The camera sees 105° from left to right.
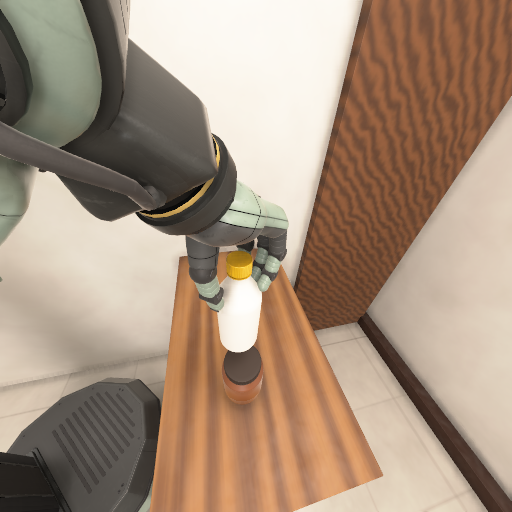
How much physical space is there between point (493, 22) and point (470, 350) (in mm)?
1136

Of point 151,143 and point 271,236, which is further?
point 271,236

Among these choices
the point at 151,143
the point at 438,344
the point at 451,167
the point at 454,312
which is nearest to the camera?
the point at 151,143

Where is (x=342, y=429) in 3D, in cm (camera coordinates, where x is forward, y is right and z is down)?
(39.5, 17.7, 35.4)

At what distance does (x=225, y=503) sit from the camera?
1.044ft

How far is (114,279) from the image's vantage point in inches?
31.27

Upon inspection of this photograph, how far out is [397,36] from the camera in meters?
0.476

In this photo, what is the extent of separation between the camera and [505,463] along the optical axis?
789 mm

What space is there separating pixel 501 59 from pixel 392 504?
1.634 m

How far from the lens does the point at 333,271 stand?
1.013m

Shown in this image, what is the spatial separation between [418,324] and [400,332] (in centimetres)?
14.9

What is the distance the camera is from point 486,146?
2.426ft

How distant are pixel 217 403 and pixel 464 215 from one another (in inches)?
45.88

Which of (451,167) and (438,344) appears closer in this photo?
(451,167)

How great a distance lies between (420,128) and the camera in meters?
0.634

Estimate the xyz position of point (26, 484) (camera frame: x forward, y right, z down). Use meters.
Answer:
(0.578, -0.685, 0.682)

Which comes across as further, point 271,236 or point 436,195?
point 436,195

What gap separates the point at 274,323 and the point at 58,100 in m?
0.589

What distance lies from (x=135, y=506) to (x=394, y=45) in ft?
5.214

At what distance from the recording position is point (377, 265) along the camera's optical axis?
1.067 metres

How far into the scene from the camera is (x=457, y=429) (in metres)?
0.947

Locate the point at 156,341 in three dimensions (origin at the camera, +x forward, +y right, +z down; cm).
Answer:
(113.2, -58.2, 50.0)

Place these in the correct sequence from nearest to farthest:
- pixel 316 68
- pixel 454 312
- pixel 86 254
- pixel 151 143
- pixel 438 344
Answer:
pixel 151 143
pixel 316 68
pixel 86 254
pixel 454 312
pixel 438 344
